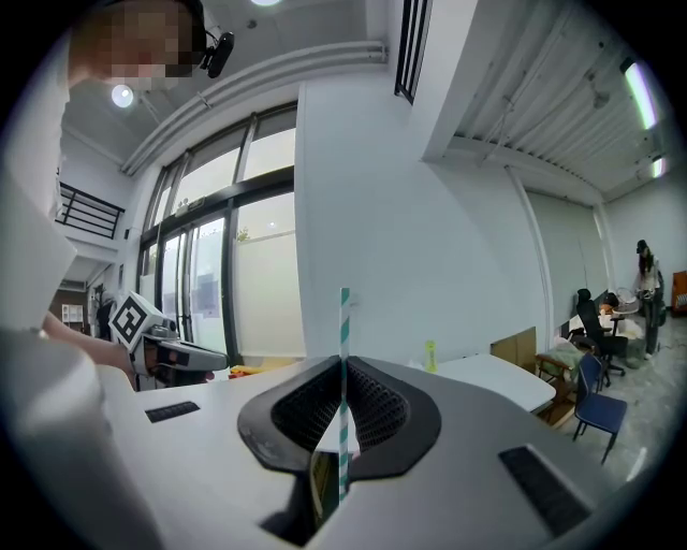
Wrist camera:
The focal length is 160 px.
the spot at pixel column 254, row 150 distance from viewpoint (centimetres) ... 169.3
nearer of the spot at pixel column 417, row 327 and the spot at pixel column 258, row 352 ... spot at pixel column 417, row 327
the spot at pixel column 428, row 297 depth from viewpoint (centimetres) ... 106.1
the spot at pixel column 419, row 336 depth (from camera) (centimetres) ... 103.5
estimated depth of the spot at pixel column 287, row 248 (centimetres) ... 147.4
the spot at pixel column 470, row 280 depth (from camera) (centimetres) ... 104.6
